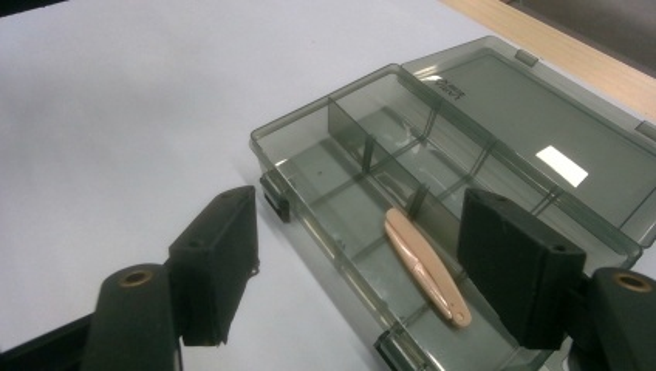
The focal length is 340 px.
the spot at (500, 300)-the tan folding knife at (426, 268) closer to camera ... The spot at (500, 300).
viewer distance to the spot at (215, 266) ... 0.07 meters.
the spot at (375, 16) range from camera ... 0.38 meters.
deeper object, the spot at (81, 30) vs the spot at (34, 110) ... The spot at (81, 30).
